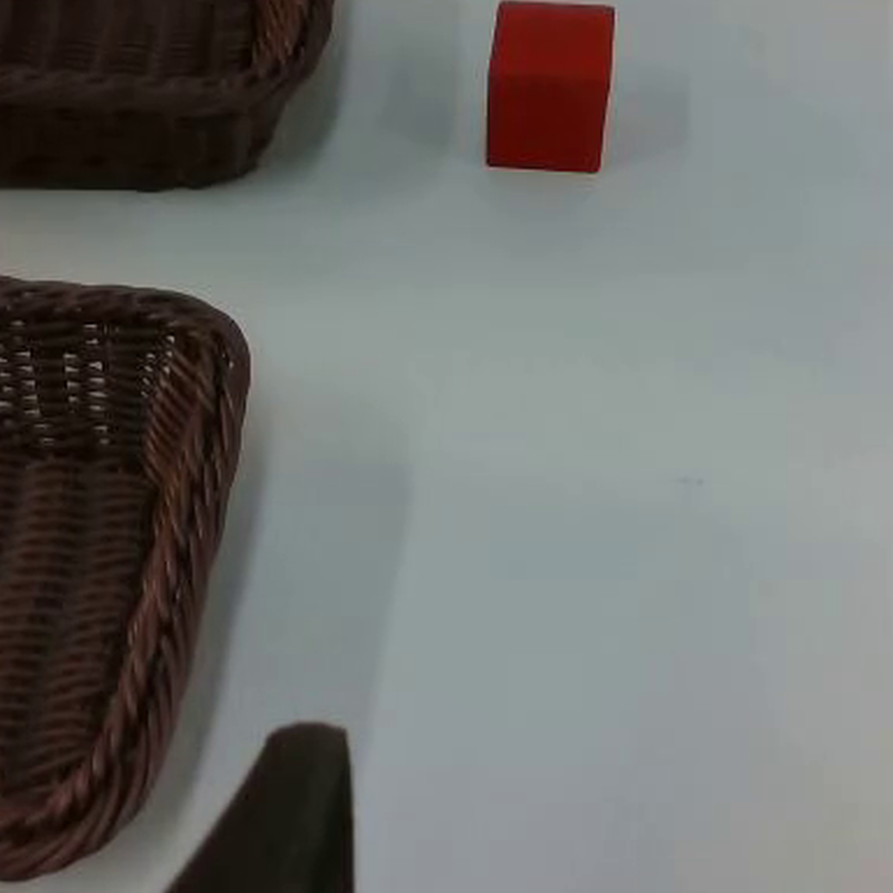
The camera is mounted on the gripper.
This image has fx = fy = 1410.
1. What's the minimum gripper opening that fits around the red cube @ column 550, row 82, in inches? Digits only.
2
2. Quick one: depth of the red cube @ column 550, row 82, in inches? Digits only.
22
